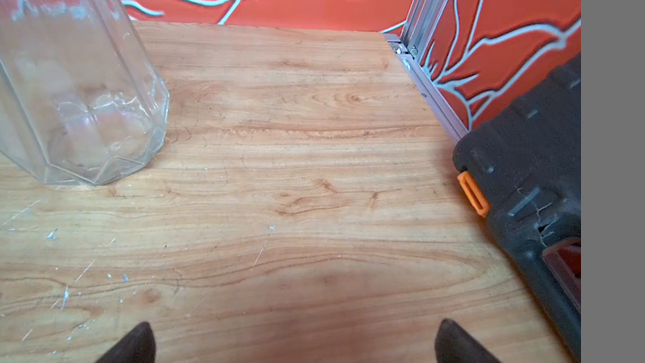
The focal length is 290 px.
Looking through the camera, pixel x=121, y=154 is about 20.6 centimetres away.
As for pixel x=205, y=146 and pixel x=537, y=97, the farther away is pixel x=205, y=146.
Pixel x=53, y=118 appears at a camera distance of 17.3 centimetres.
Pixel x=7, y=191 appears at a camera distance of 20.7 centimetres.
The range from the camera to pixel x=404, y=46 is 44.3 centimetres.
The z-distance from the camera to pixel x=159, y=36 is 35.8 centimetres.
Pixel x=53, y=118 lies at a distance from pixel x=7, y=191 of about 8.0 centimetres.
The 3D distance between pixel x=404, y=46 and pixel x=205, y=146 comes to 36.0 centimetres.
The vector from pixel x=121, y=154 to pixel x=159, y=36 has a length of 21.8 centimetres.
